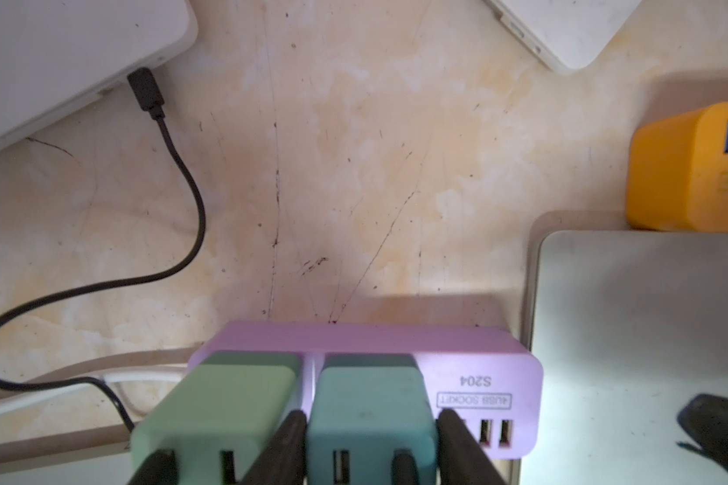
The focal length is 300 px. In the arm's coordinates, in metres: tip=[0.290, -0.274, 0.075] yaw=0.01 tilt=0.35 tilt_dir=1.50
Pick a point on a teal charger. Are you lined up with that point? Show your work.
Teal charger: pixel (368, 418)
Going straight down, the gripper lands at: (368, 425)
Offset right in the image ≈ 0.000 m
Offset up in the image ≈ 0.007 m
Image right, in the arm's axes = (cos(yaw), sin(yaw)) = (cos(0.01), sin(0.01)) = (1.000, 0.010)
Image up, in the arm's axes = (-sin(yaw), cos(yaw)) = (-0.010, 1.000)
Move = offset right * image right + offset up * image up = 0.000 * (1.000, 0.010) + 0.007 * (-0.010, 1.000) = (0.000, 0.007) m
Goal = tip + move = (0.290, -0.274) + (0.000, 0.007) = (0.290, -0.267) m
Distance to move = sqrt(0.000^2 + 0.007^2) = 0.007 m
Lined up (within 0.02 m)? 0.007 < 0.02, so yes
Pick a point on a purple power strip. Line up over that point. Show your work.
Purple power strip: pixel (482, 362)
Going straight down, the gripper lands at: (368, 425)
Offset right in the image ≈ 0.051 m
Offset up in the image ≈ 0.003 m
Image right, in the arm's axes = (cos(yaw), sin(yaw)) = (cos(0.01), sin(0.01)) = (1.000, 0.010)
Image up, in the arm's axes = (-sin(yaw), cos(yaw)) = (-0.010, 1.000)
Move = offset right * image right + offset up * image up = 0.051 * (1.000, 0.010) + 0.003 * (-0.010, 1.000) = (0.051, 0.004) m
Goal = tip + move = (0.290, -0.274) + (0.051, 0.004) = (0.341, -0.270) m
Distance to move = sqrt(0.051^2 + 0.004^2) = 0.051 m
Already lined up (within 0.02 m)? 0.051 >= 0.02, so no
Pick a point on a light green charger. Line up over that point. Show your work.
Light green charger: pixel (218, 409)
Going straight down, the gripper lands at: (368, 425)
Offset right in the image ≈ -0.047 m
Offset up in the image ≈ 0.007 m
Image right, in the arm's axes = (cos(yaw), sin(yaw)) = (cos(0.01), sin(0.01)) = (1.000, 0.010)
Image up, in the arm's axes = (-sin(yaw), cos(yaw)) = (-0.010, 1.000)
Move = offset right * image right + offset up * image up = -0.047 * (1.000, 0.010) + 0.007 * (-0.010, 1.000) = (-0.047, 0.007) m
Goal = tip + move = (0.290, -0.274) + (-0.047, 0.007) = (0.243, -0.267) m
Distance to move = sqrt((-0.047)^2 + 0.007^2) = 0.048 m
Already lined up (within 0.02 m)? 0.048 >= 0.02, so no
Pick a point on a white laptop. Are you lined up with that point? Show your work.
White laptop: pixel (36, 68)
Going straight down, the gripper lands at: (368, 425)
Offset right in the image ≈ -0.142 m
Offset up in the image ≈ 0.124 m
Image right, in the arm's axes = (cos(yaw), sin(yaw)) = (cos(0.01), sin(0.01)) = (1.000, 0.010)
Image up, in the arm's axes = (-sin(yaw), cos(yaw)) = (-0.010, 1.000)
Move = offset right * image right + offset up * image up = -0.142 * (1.000, 0.010) + 0.124 * (-0.010, 1.000) = (-0.143, 0.123) m
Goal = tip + move = (0.290, -0.274) + (-0.143, 0.123) = (0.147, -0.151) m
Distance to move = sqrt((-0.143)^2 + 0.123^2) = 0.189 m
Lined up (within 0.02 m)? 0.189 >= 0.02, so no
